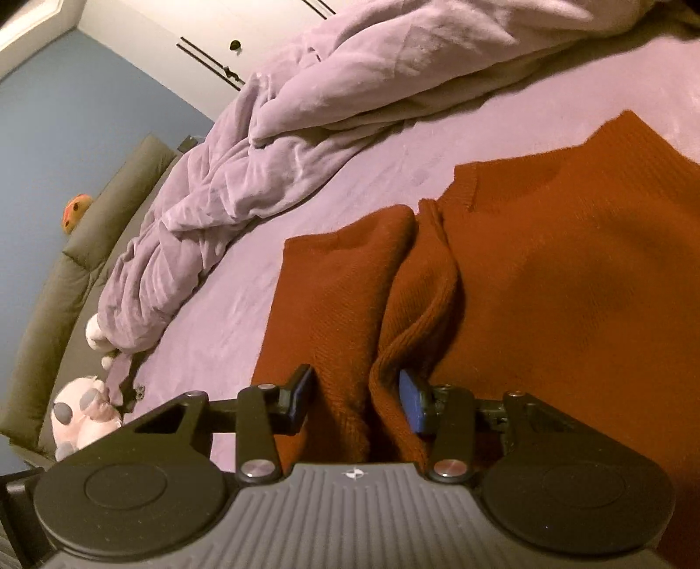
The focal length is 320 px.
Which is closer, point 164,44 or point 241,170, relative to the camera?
point 241,170

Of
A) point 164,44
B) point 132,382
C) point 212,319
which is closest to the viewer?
point 212,319

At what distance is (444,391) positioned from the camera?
9.6cm

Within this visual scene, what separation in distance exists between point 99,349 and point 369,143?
42.16 inches

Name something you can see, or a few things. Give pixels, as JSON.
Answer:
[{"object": "pink plush toy", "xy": [83, 416]}]

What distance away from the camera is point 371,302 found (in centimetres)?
15.0

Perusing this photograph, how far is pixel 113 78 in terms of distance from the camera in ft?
4.563

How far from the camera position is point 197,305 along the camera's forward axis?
64.6 centimetres

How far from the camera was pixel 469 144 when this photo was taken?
0.254 meters

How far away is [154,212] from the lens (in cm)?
106.5

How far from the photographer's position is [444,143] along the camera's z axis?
0.916ft

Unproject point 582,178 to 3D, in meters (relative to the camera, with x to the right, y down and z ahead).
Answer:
(0.115, -0.059, 0.127)

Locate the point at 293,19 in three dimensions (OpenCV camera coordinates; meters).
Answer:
(-0.343, -1.566, 1.342)

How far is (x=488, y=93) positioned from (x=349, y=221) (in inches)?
8.04

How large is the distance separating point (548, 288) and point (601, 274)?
24 mm

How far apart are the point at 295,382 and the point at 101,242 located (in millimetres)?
1571

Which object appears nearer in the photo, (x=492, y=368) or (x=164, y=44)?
(x=492, y=368)

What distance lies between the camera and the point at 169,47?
141.0cm
